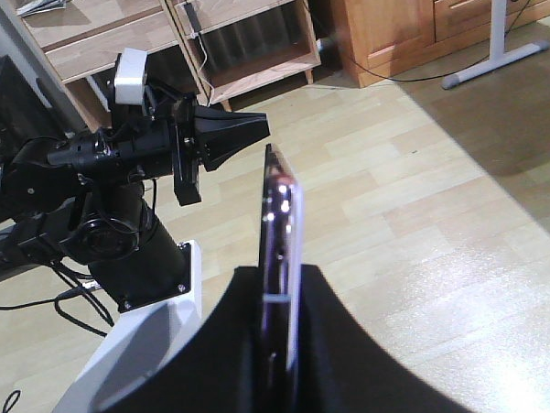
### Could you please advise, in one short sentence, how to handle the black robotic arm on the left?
Keep hands clear of its joints and avoid pulling on its cables.

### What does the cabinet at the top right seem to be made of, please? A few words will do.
Brown wood

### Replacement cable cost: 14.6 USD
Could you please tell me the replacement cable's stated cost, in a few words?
14.6 USD

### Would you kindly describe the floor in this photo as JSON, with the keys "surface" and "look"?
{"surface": "floor", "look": "light wood-style planks"}

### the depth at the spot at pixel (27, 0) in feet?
6.3

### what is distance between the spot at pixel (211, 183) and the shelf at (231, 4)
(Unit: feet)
2.6

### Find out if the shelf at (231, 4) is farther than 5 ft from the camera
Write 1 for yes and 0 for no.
1

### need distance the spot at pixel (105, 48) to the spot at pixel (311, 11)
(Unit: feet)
3.4

